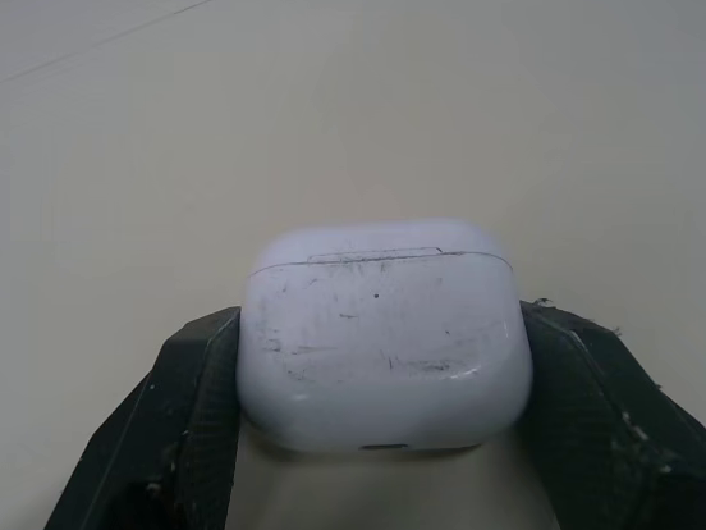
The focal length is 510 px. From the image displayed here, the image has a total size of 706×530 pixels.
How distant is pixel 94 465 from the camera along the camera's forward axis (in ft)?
0.196

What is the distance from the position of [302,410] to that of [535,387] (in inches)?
1.51

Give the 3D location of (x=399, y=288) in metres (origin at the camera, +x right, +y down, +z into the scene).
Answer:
(0.008, 0.004, 0.084)

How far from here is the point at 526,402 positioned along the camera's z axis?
0.081 m

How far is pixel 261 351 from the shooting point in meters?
0.081

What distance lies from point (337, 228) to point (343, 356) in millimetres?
27

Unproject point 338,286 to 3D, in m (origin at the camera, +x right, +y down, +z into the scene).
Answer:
(-0.003, 0.004, 0.085)

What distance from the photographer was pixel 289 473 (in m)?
0.092

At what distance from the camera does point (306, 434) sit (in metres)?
0.078

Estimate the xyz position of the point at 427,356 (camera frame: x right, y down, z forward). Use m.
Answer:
(0.011, 0.014, 0.077)

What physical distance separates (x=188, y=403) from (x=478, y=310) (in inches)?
1.83

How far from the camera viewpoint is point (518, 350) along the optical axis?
0.080 meters

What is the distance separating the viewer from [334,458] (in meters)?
0.094

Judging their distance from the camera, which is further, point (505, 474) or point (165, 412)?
point (505, 474)

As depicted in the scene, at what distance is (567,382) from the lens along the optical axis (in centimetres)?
7.3

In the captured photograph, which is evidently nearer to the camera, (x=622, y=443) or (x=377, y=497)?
(x=622, y=443)

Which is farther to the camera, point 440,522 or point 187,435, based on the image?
point 440,522

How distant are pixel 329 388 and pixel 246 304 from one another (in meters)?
0.022

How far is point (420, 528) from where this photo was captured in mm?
87

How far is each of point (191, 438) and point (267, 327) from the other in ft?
0.077

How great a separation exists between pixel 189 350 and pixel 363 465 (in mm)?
41
